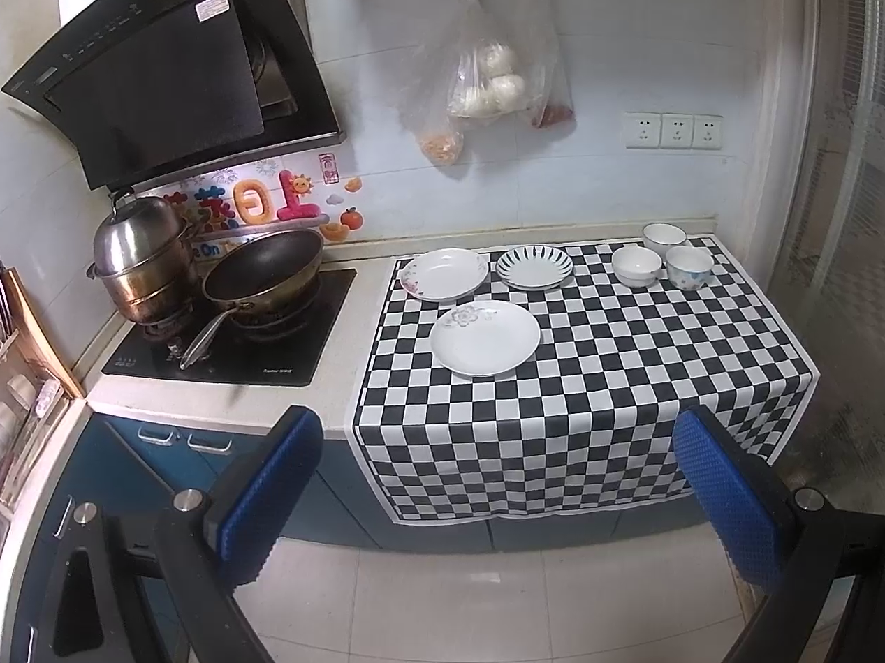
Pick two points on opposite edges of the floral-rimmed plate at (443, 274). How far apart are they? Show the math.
Physical size ≈ 22.6 cm
Edge pixels: (397, 277), (485, 277)
Size in the image = 485 - 397 = 88 px
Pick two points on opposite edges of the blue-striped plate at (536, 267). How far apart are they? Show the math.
Physical size ≈ 19.1 cm
Edge pixels: (496, 268), (573, 268)
Size in the image = 573 - 496 = 77 px
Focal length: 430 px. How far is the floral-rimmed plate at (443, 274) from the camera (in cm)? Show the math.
Distance = focal length * physical size / size in the image = 430 * 22.6 / 88 = 110.4 cm
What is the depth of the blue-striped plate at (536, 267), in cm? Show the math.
Distance = focal length * physical size / size in the image = 430 * 19.1 / 77 = 106.7 cm
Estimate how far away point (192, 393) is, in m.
0.78
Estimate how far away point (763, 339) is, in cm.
79.0
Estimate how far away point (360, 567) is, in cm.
114.5
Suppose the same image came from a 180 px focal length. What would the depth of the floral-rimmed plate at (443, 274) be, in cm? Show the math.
Distance = focal length * physical size / size in the image = 180 * 22.6 / 88 = 46.2 cm
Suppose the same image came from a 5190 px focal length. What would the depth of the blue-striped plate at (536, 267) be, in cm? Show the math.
Distance = focal length * physical size / size in the image = 5190 * 19.1 / 77 = 1287.4 cm
